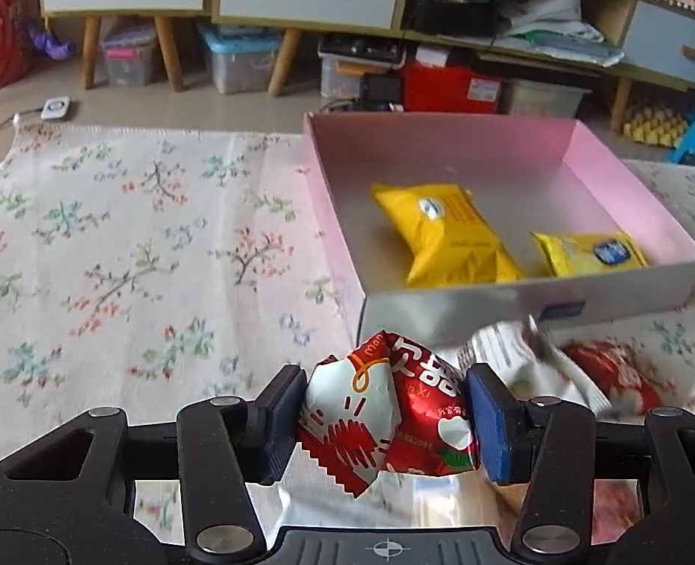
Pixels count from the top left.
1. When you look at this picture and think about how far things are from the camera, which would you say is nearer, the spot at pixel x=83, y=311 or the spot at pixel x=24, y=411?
spot at pixel x=24, y=411
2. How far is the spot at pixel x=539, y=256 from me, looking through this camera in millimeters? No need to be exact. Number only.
384
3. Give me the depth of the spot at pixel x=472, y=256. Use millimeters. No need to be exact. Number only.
307
